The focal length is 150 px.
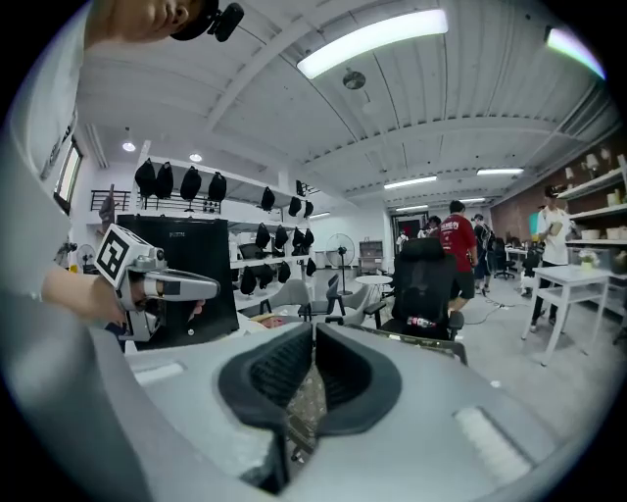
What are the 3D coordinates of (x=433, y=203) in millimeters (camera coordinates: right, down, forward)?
(4385, -1695, 4522)

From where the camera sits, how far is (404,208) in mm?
5031

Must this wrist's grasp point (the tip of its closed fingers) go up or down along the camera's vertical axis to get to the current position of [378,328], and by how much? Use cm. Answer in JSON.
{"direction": "down", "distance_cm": 58.2}

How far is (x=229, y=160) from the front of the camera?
332.6cm

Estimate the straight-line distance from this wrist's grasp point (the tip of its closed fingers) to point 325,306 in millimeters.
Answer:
1663

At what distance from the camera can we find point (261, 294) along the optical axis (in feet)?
5.111

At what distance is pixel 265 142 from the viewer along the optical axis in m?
2.118

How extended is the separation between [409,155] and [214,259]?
3.576m

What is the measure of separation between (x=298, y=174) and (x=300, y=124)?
1052mm

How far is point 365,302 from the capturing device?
1038 millimetres

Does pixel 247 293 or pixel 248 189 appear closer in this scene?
pixel 247 293

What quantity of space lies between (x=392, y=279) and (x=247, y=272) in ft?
5.587

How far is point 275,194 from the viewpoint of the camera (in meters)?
1.773

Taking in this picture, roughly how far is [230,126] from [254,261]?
1996 millimetres

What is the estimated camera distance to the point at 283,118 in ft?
5.374

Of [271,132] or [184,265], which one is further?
[271,132]

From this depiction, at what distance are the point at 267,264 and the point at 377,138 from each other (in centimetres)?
252.0

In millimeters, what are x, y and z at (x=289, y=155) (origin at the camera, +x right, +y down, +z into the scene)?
(-505, -1812, 2564)

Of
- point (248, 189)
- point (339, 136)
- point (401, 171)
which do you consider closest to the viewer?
point (248, 189)

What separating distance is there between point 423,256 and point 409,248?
13.0cm

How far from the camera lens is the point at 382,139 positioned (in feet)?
6.341

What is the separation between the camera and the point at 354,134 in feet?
6.609

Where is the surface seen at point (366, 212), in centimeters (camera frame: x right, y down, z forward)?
(185.3, -132.8, 510.4)

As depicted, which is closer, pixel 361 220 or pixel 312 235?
pixel 312 235

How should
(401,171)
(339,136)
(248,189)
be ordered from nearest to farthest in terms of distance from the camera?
1. (248,189)
2. (339,136)
3. (401,171)

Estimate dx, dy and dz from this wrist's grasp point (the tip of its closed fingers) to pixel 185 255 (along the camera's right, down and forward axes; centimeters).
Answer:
(-44.9, -3.0, 31.4)

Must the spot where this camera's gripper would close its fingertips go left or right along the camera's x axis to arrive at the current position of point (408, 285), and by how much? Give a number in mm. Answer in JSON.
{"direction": "right", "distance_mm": 786}
